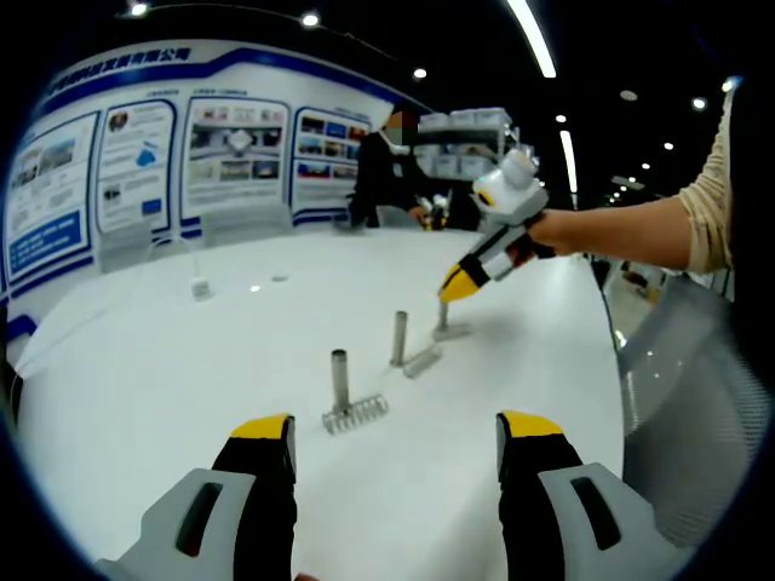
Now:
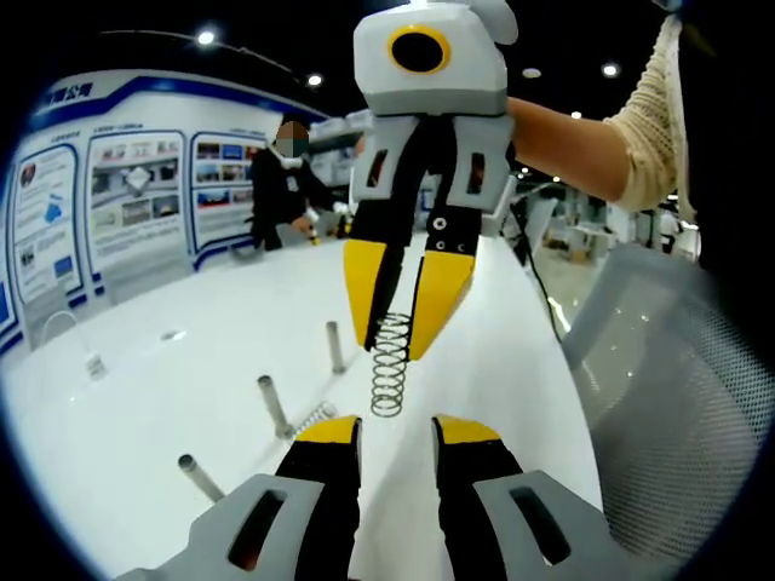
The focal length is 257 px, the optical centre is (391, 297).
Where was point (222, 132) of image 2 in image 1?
[326, 110]
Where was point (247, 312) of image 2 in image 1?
[357, 274]
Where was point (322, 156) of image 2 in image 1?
[424, 148]
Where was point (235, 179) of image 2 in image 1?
[337, 156]
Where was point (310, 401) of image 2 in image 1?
[419, 345]
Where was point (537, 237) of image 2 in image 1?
[616, 265]
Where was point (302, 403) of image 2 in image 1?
[412, 346]
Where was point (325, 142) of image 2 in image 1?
[427, 134]
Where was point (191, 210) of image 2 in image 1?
[291, 177]
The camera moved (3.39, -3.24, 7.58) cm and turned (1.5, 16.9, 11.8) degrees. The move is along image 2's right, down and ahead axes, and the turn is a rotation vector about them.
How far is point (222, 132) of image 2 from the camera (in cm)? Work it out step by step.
Same point in image 1: (326, 110)
Lens distortion: too large to triangulate
Estimated depth ≈ 162.0 cm
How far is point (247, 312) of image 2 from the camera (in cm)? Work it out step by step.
Same point in image 1: (357, 274)
Lens distortion: too large to triangulate
Estimated depth ≈ 43.0 cm
